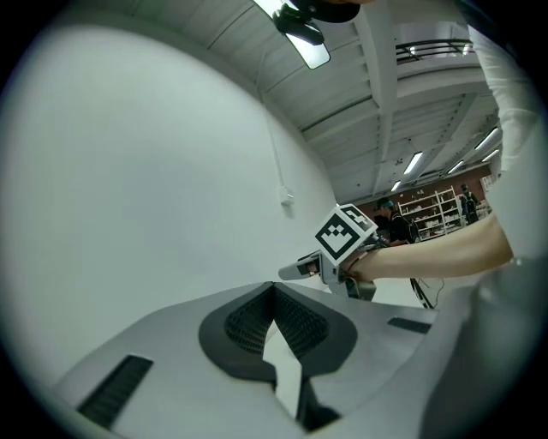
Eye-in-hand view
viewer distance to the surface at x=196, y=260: 11.1 inches
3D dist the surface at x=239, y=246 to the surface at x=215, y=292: 6.0 inches
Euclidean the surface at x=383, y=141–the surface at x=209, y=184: 111.7 inches
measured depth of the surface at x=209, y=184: 14.1 inches
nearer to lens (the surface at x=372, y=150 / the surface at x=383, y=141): the surface at x=383, y=141
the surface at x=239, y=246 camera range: 15.5 inches
